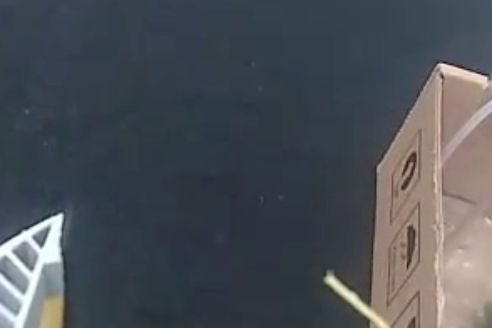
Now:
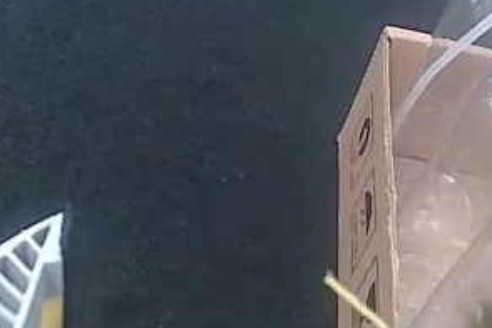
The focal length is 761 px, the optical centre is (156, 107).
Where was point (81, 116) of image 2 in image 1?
[124, 122]
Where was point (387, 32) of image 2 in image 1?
[440, 69]
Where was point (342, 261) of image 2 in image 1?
[375, 292]
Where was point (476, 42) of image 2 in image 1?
out of view
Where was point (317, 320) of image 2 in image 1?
out of view
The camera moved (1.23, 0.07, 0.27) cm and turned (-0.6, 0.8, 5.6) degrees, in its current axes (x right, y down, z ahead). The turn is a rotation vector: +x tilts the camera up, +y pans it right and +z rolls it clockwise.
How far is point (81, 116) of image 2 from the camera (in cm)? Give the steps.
Same point in image 1: (124, 122)
Lens distortion: small
With the camera's turn undone = (124, 122) rotated by (0.6, -0.8, -5.6) degrees = (115, 118)
Disparity in x = 115 - 81 = 34 px
Pixels from centre = 115 - 156 = -41 px
Depth = (focal length · move right - pixels from centre · move ahead) / disparity = (761 · 1.23 - (-41) · 0.27) / 34 = (936.03 - (-11.07)) / 34 = 947.1 / 34 = 27.9 cm
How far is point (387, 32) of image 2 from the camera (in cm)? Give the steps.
Same point in image 1: (440, 69)
Lens distortion: small
With the camera's turn undone = (440, 69) rotated by (0.6, -0.8, -5.6) degrees = (423, 34)
Disparity in x = 423 - 387 = 36 px
Pixels from centre = 423 - 156 = 267 px
Depth = (focal length · move right - pixels from centre · move ahead) / disparity = (761 · 1.23 - 267 · 0.27) / 36 = (936.03 - 72.09) / 36 = 863.94 / 36 = 24.0 cm
